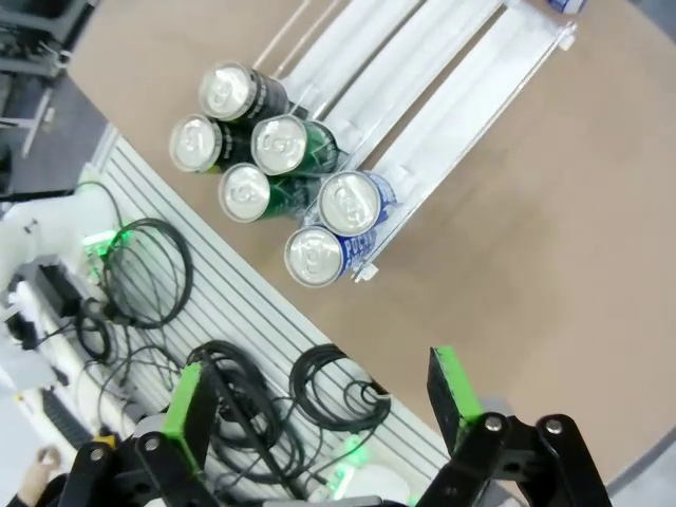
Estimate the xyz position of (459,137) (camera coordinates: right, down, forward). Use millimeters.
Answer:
(130, -136, 385)

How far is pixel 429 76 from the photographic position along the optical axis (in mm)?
382

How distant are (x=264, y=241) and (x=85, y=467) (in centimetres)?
41.7

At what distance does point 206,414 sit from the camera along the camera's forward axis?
0.123 meters

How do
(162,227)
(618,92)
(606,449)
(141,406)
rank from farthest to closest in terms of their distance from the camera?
1. (141,406)
2. (162,227)
3. (606,449)
4. (618,92)

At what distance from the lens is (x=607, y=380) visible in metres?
0.388

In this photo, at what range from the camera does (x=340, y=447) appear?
2.236 ft

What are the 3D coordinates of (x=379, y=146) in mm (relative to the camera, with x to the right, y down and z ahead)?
(45, -132, 413)

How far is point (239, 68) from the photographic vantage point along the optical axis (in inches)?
11.75

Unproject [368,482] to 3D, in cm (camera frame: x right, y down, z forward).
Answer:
(5.3, 39.6, 62.2)

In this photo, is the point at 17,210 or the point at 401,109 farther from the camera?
the point at 17,210

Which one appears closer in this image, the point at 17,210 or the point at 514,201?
the point at 514,201

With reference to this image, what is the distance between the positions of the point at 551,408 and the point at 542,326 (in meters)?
0.117

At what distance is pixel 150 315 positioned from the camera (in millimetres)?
756

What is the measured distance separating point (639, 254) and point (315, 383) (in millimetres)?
553

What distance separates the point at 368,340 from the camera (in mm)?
469

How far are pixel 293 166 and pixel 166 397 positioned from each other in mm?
712

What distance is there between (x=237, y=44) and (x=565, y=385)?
2.009ft

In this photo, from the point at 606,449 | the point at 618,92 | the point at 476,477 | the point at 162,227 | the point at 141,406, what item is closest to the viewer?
the point at 476,477

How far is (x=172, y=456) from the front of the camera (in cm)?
8.8

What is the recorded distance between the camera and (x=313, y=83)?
418 mm

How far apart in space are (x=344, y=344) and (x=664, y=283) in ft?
1.373
